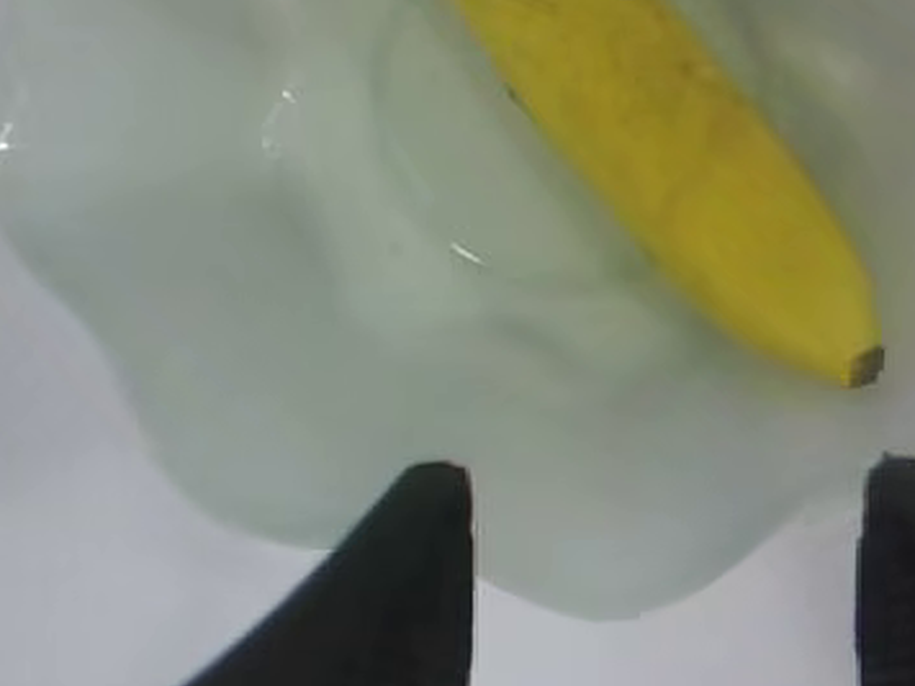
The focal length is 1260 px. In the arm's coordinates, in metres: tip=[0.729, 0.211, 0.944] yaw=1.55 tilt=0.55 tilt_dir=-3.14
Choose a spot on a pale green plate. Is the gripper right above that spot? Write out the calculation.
Pale green plate: at (284, 291)
Spot straight below the gripper: (666, 503)
Offset right in the picture ≈ -0.083 m
Offset up in the picture ≈ 0.044 m
Picture right, in the arm's axes = (cos(yaw), sin(yaw)) = (cos(1.55), sin(1.55)) = (0.021, 1.000)
Picture up, in the arm's axes = (-sin(yaw), cos(yaw)) = (-1.000, 0.021)
Move = offset right × picture right + offset up × picture up = -0.083 × (0.021, 1.000) + 0.044 × (-1.000, 0.021) = (-0.046, -0.082) m
Goal = tip + move = (0.729, 0.211) + (-0.046, -0.082) = (0.683, 0.129) m
Distance to move = √((-0.046)² + (-0.082)²) = 0.094 m
Lined up (within 0.02 m)? 0.094 ≥ 0.02, so no
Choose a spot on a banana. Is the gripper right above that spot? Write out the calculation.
Banana: at (592, 60)
Spot straight below the gripper: (666, 503)
Offset right in the picture ≈ -0.016 m
Offset up in the picture ≈ 0.090 m
Picture right, in the arm's axes = (cos(yaw), sin(yaw)) = (cos(1.55), sin(1.55)) = (0.021, 1.000)
Picture up, in the arm's axes = (-sin(yaw), cos(yaw)) = (-1.000, 0.021)
Move = offset right × picture right + offset up × picture up = -0.016 × (0.021, 1.000) + 0.090 × (-1.000, 0.021) = (-0.090, -0.014) m
Goal = tip + move = (0.729, 0.211) + (-0.090, -0.014) = (0.639, 0.197) m
Distance to move = √((-0.090)² + (-0.014)²) = 0.091 m
Lined up (within 0.02 m)? 0.091 ≥ 0.02, so no
